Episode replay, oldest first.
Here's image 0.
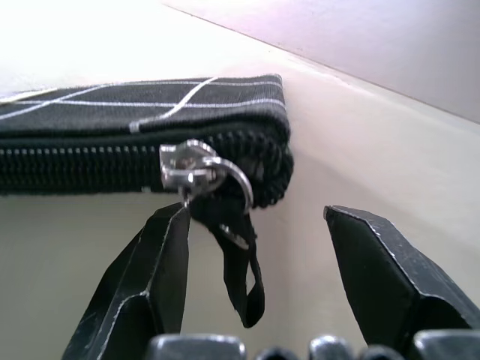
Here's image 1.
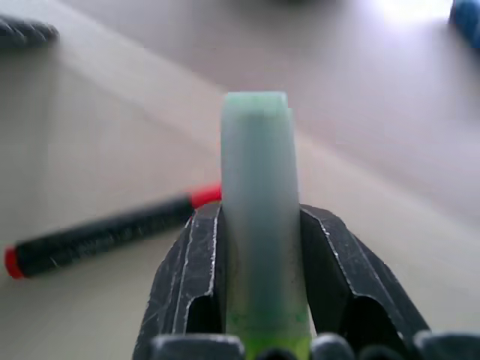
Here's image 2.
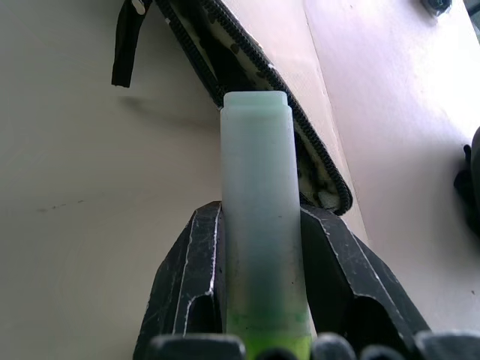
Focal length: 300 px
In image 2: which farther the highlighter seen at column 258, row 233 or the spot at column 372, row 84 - The spot at column 372, row 84.
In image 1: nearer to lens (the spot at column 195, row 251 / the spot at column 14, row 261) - The spot at column 195, row 251.
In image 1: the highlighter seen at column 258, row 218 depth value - 8cm.
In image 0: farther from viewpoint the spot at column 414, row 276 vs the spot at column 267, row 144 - The spot at column 267, row 144.
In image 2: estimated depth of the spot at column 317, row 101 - 26cm.
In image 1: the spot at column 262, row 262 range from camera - 8cm.
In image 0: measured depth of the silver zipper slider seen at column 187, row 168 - 8cm.
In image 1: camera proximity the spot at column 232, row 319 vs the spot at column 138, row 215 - The spot at column 232, row 319.
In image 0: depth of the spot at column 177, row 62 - 19cm.
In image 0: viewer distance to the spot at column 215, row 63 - 18cm.
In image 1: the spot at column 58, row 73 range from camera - 21cm.
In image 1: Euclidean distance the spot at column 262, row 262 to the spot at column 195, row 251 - 2cm.
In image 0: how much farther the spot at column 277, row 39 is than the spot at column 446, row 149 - 5cm.
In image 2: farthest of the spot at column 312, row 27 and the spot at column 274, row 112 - The spot at column 312, row 27.
